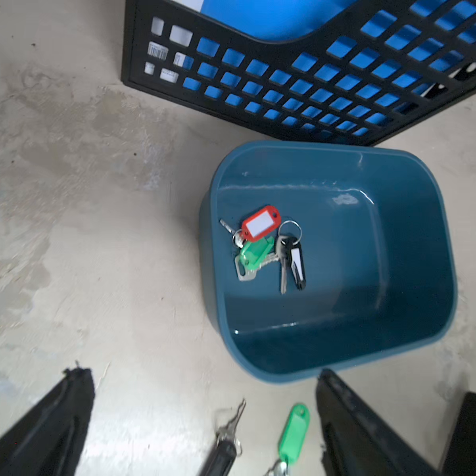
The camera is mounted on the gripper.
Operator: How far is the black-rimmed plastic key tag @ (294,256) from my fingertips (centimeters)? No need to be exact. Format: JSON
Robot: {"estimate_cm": 19}
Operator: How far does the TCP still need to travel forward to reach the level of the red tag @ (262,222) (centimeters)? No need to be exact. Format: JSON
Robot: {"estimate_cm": 17}
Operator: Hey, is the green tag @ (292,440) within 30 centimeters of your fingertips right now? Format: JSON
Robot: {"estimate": true}
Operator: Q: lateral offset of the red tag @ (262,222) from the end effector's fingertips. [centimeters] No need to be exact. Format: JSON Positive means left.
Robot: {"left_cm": -6}
